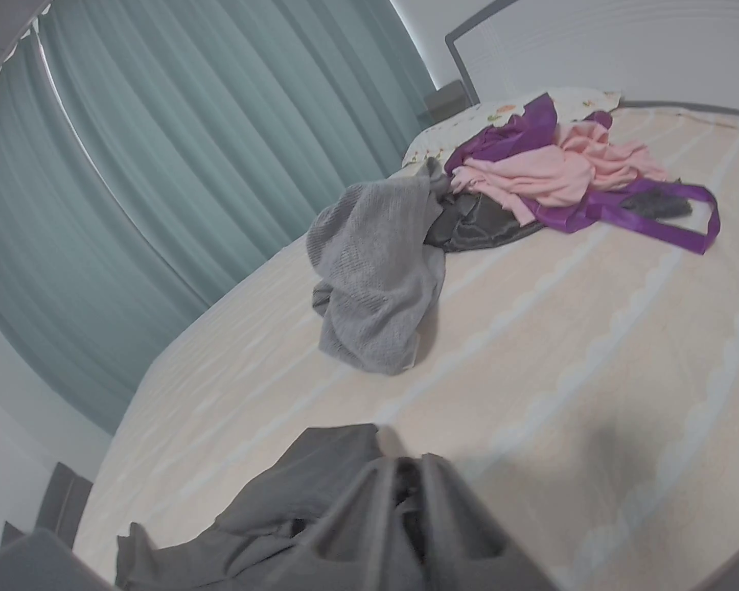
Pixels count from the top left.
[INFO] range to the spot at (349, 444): 156 mm
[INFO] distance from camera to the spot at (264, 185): 1266 mm
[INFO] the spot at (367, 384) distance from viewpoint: 225 mm
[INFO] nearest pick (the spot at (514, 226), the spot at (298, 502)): the spot at (298, 502)
